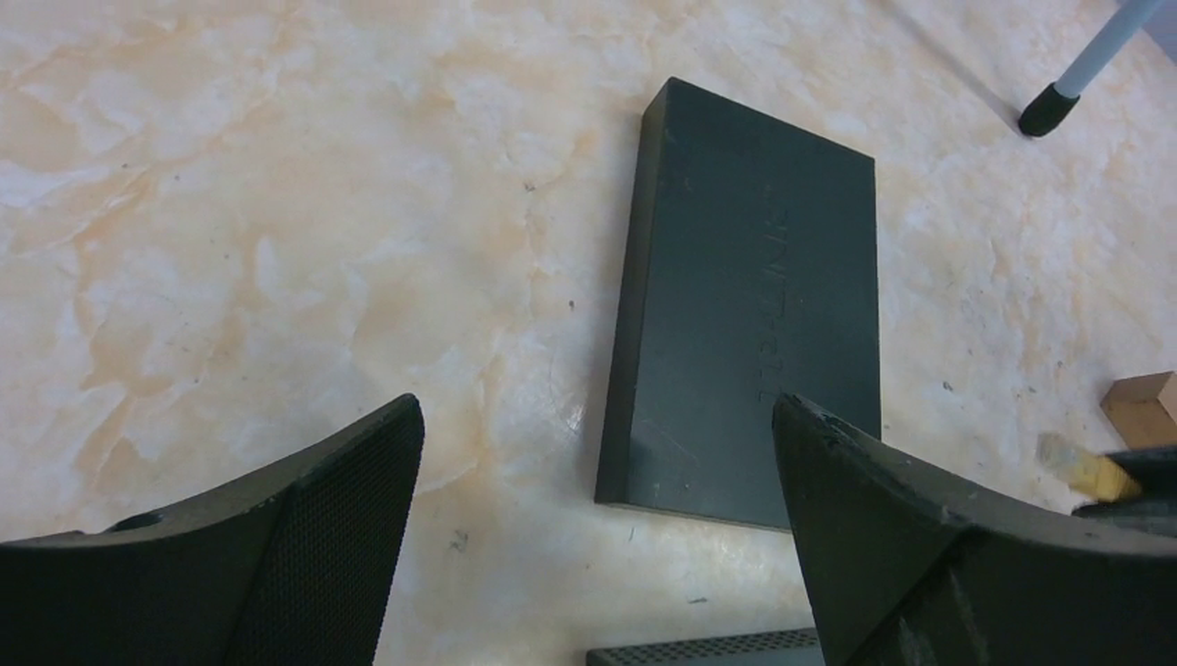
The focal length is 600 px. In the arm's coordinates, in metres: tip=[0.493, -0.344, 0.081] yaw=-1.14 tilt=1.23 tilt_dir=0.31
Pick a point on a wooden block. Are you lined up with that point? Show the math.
Wooden block: at (1138, 403)
Going straight down, the gripper lands at: (545, 444)
Gap right in the picture ≈ 0.295 m
Gap up in the picture ≈ 0.034 m
Picture right, in the arm's axes = (cos(yaw), sin(yaw)) = (cos(-1.14), sin(-1.14)) = (0.418, -0.909)
Picture up, in the arm's axes = (-sin(yaw), cos(yaw)) = (0.909, 0.418)
Move = gap right × picture right + gap up × picture up = 0.295 × (0.418, -0.909) + 0.034 × (0.909, 0.418) = (0.154, -0.254) m
New position = tip + move = (0.493, -0.344) + (0.154, -0.254) = (0.647, -0.598) m
Length of the move = √(0.154² + (-0.254)²) = 0.297 m
Lined up (within 0.02 m)? 0.297 ≥ 0.02, so no
